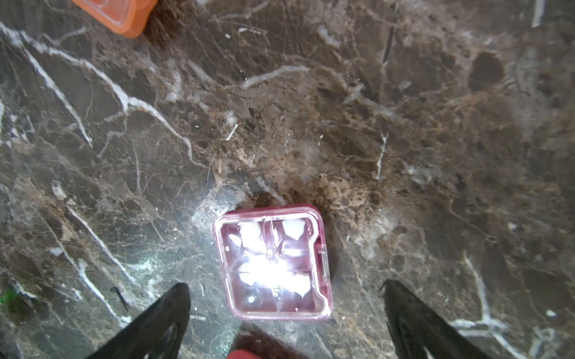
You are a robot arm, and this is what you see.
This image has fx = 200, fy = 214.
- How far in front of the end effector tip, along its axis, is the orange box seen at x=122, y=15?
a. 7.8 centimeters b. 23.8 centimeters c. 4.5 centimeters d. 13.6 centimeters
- a
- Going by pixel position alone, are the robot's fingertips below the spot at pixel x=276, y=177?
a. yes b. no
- a
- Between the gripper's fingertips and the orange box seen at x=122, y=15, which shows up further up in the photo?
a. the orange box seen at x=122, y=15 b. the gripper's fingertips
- a
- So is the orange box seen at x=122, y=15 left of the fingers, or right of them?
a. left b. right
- a
